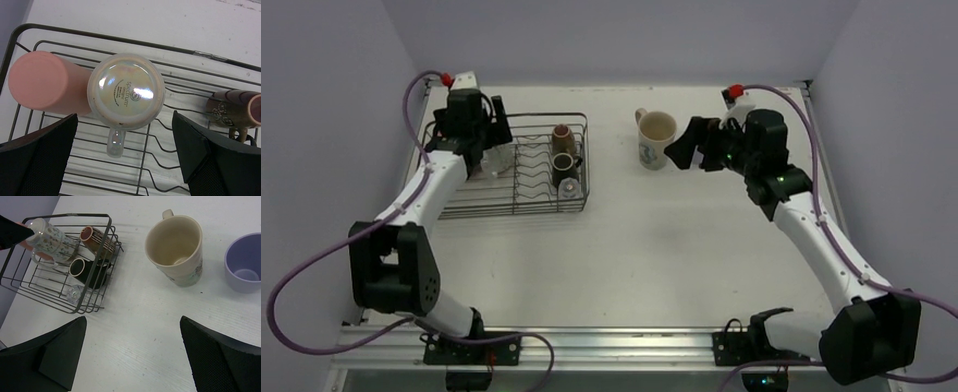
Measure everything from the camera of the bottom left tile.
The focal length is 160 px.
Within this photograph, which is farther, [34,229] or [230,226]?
[34,229]

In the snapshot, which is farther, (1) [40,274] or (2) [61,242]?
(1) [40,274]

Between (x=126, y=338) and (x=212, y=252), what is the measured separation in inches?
11.04

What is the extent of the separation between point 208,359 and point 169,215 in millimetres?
258

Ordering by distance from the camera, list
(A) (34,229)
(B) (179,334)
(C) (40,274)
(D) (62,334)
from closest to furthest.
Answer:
(D) (62,334) < (B) (179,334) < (A) (34,229) < (C) (40,274)

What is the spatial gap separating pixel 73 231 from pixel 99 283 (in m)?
0.297

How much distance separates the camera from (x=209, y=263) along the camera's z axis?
35.0 centimetres

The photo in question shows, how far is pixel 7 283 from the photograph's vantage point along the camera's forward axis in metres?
0.667

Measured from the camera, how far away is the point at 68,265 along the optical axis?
55.2 cm

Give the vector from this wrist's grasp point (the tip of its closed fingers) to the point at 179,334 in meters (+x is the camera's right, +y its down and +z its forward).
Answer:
(0.099, 0.063, 0.193)

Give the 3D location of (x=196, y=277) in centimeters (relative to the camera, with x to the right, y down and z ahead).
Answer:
(12.6, -3.8, 32.1)

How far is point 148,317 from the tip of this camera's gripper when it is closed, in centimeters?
23.9

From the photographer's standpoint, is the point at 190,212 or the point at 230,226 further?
the point at 190,212

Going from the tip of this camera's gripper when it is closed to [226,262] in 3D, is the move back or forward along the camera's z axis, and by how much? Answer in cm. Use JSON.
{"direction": "forward", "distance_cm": 9.1}

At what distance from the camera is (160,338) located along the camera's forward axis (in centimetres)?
35.9

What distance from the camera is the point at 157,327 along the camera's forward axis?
368mm

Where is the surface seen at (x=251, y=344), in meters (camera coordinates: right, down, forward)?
(0.211, 0.085, 0.284)

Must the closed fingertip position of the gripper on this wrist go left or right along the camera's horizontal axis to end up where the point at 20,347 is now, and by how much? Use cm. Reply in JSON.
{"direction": "left", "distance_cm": 5.4}

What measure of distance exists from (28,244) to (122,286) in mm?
295

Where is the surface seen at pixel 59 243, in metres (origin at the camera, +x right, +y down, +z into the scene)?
(-0.222, -0.159, 0.474)

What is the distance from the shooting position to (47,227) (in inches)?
17.25

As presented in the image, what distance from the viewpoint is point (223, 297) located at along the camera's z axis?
1.056 feet

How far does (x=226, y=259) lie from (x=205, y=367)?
20.6 cm

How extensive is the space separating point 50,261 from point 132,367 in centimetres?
50.0

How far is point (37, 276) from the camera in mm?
617

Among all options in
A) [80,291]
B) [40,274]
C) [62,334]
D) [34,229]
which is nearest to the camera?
[62,334]

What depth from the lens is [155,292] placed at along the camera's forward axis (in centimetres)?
39.1
